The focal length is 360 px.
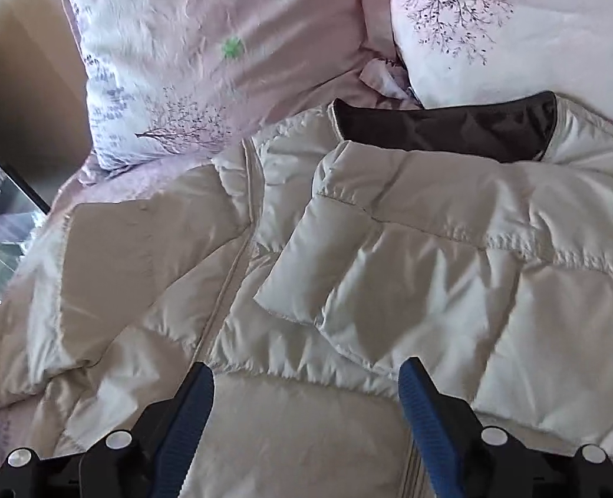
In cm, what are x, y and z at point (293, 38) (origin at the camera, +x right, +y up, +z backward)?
(-1.2, 20.1, -30.5)

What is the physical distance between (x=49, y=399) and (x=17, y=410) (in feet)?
0.406

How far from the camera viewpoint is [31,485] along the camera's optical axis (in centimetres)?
4.8

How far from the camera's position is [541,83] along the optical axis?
0.220m

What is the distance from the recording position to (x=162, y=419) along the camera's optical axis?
0.079 metres

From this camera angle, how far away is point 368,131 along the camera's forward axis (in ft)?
0.997

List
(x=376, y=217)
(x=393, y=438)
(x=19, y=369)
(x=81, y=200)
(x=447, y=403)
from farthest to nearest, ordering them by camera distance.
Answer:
(x=81, y=200), (x=19, y=369), (x=376, y=217), (x=393, y=438), (x=447, y=403)

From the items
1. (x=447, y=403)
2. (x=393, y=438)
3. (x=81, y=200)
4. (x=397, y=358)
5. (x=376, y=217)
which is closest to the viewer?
(x=447, y=403)

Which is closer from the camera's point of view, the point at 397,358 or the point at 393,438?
the point at 393,438

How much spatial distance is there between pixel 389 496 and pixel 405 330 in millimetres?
85

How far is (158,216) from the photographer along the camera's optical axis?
0.330m

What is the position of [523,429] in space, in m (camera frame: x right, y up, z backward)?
(0.104, -0.084, -0.135)

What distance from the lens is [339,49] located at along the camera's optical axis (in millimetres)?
321

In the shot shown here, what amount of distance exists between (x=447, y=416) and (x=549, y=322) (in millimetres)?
108

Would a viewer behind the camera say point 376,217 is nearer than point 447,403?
No

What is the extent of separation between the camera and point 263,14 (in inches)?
11.55

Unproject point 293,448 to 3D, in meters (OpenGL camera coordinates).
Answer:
(-0.006, -0.095, -0.155)

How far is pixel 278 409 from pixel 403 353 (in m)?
0.071

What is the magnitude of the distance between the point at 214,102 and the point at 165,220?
0.134 m

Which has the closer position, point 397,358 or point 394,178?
point 397,358

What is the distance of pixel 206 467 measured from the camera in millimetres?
156

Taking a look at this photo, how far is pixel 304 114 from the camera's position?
1.056 feet

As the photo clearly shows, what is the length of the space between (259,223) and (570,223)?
224 millimetres
